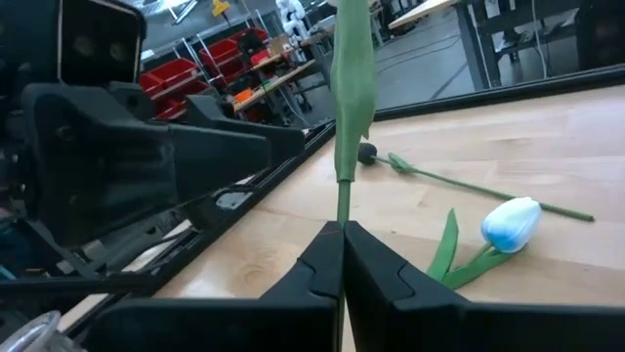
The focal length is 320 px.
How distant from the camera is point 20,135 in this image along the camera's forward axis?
0.113 meters

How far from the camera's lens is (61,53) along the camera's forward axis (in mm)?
148

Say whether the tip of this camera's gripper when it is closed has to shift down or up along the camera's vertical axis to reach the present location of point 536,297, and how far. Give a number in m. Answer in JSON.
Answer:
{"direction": "down", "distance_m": 0.065}

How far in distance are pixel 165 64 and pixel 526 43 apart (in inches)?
157.82

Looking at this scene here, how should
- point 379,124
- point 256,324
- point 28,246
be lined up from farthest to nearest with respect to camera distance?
point 28,246, point 379,124, point 256,324

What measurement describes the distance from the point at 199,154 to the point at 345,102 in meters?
0.058

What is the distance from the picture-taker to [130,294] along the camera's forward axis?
17.80 inches

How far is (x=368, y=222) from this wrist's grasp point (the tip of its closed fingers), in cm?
28.0

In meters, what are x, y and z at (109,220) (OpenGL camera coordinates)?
(-0.080, -0.017, -0.123)

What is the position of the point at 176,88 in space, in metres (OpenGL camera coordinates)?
(-1.798, 1.166, -4.106)

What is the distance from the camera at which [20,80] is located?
154mm

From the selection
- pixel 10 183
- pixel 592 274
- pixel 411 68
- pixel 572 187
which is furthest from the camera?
pixel 411 68

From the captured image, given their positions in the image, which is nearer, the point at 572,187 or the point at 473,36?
the point at 572,187

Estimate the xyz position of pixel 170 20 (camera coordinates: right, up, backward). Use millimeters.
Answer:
(-2021, 2220, -4410)

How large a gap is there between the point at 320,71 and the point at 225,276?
11.744 ft

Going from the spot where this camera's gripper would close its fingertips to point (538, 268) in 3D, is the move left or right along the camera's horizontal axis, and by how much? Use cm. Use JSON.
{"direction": "right", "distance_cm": 15.9}

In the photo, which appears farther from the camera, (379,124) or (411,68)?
(411,68)

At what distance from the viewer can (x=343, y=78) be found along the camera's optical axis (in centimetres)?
11.5

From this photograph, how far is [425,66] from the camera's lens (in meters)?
3.999

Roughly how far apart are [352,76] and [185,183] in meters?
0.074

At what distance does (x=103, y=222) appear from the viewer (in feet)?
0.403

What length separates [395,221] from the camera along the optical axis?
360 mm

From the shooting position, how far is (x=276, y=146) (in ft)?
0.519

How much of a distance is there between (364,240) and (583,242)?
24.4cm

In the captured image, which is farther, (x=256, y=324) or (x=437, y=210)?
(x=437, y=210)

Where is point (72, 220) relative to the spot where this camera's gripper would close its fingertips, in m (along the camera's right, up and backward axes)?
(-0.099, 0.003, -0.006)

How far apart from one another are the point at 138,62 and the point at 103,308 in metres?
0.424
